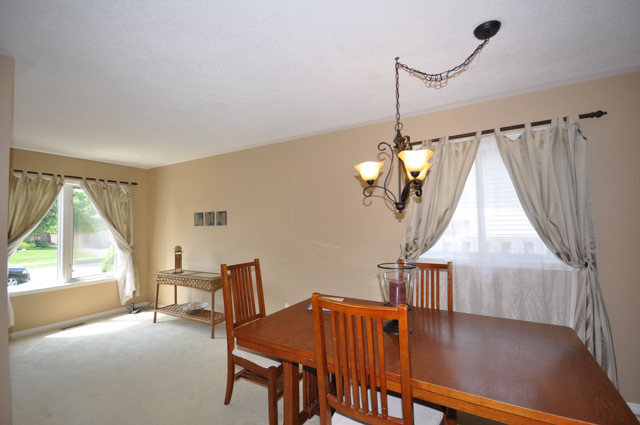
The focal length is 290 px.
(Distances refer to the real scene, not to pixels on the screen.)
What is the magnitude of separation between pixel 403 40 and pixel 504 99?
1.42 meters

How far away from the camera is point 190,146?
425cm

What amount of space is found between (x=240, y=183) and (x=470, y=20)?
350 cm

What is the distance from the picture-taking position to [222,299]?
4586mm

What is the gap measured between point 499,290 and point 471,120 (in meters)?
1.62

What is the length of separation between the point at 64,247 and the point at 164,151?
2.16 meters

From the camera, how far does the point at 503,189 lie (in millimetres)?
2705

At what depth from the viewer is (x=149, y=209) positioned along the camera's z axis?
5.63 metres

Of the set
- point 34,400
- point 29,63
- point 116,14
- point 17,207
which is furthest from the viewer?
point 17,207

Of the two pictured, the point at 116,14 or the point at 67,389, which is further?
the point at 67,389

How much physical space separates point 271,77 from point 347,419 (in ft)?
7.64

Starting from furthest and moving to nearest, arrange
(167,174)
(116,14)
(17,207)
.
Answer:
(167,174) → (17,207) → (116,14)

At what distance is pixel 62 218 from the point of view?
4.56 m

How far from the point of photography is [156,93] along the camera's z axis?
2.58m

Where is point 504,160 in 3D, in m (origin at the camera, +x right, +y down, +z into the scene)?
(1.65, -0.47, 2.65)

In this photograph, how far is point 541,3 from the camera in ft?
5.20

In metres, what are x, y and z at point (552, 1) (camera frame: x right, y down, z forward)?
(1.24, -1.13, 1.57)

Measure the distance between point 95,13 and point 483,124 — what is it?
3031 millimetres

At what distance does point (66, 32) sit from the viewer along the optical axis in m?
1.76

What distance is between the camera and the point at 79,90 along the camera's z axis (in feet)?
8.20

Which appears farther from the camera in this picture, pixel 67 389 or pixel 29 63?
pixel 67 389

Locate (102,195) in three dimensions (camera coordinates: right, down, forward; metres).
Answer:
(-3.64, -0.29, 4.95)

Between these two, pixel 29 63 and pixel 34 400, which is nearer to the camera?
pixel 29 63
